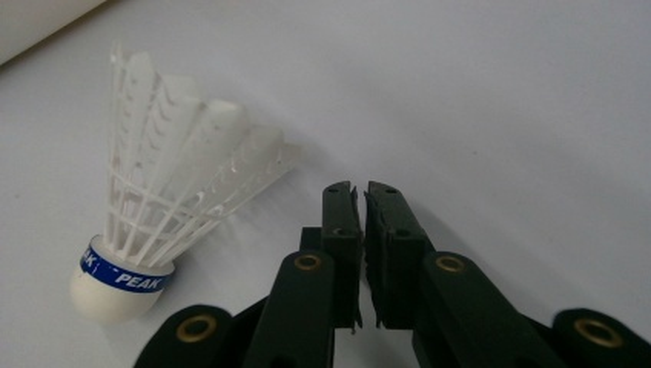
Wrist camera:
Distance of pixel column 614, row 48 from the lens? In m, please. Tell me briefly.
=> From where the picture was taken, pixel column 614, row 48 is about 0.130m away.
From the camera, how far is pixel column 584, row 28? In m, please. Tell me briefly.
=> The depth of pixel column 584, row 28 is 0.136m.
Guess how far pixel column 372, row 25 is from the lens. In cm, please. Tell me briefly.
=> The distance between the lens and pixel column 372, row 25 is 15.2cm.
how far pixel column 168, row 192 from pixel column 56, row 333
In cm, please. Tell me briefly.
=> As the crow flies, pixel column 168, row 192 to pixel column 56, row 333 is 8.7cm.
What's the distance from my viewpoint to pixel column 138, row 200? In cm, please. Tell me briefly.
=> From the lens, pixel column 138, row 200 is about 7.4cm away.
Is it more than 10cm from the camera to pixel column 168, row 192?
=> Nope.
